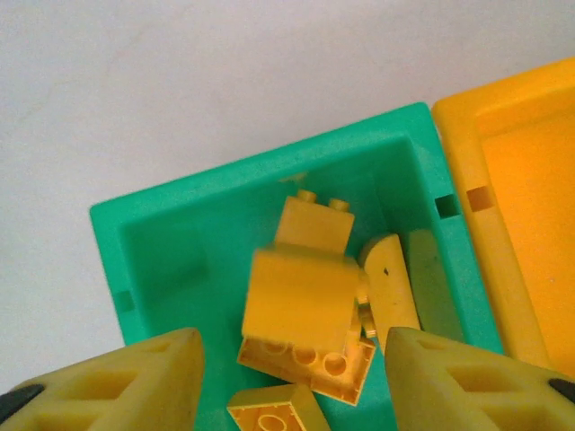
Prompt: Tell me how far into the scene the green container at <171, 260> sits, measured from the camera.
A. 231mm B. 150mm
Response: B. 150mm

Prompt: What is the depth value of the spot at pixel <171, 31>?
A. 199mm B. 349mm C. 64mm D. 113mm
Response: A. 199mm

Prompt: Distance of the spot at pixel <382, 228> from the lens?
A. 395mm B. 841mm C. 185mm
Response: C. 185mm

Prompt: Checking: how far is the spot at pixel <550, 51> from my camera right now?
A. 183mm B. 297mm
Response: A. 183mm

Prompt: Tell me the distance from the viewpoint to the spot at pixel <19, 125>.
A. 206mm B. 138mm C. 307mm D. 458mm
Response: A. 206mm

Prompt: Given 310mm, is the spot at pixel <24, 377> nearer the camera than that?
A. No B. Yes
Response: B. Yes

Prompt: From the camera, how far is the spot at pixel <446, 57>?
A. 53mm B. 100mm C. 187mm
Response: C. 187mm

Prompt: In the actual world, the spot at pixel <446, 57> is how far from the green container at <171, 260>?
A. 173mm B. 707mm C. 350mm D. 86mm
Response: A. 173mm

